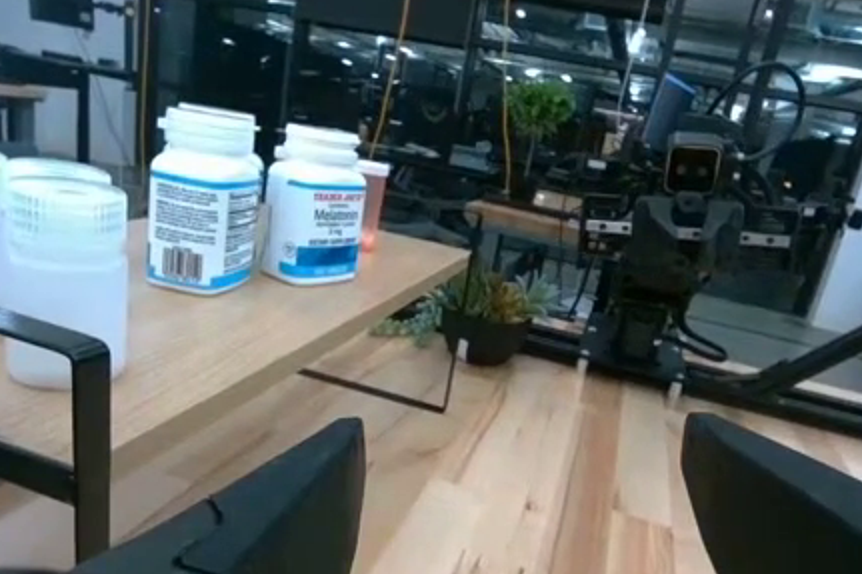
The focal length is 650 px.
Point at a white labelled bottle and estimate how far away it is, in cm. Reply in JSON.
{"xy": [313, 179], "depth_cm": 33.8}
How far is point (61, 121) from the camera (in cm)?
352.1
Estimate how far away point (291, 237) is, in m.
0.344
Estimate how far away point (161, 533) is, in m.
0.066
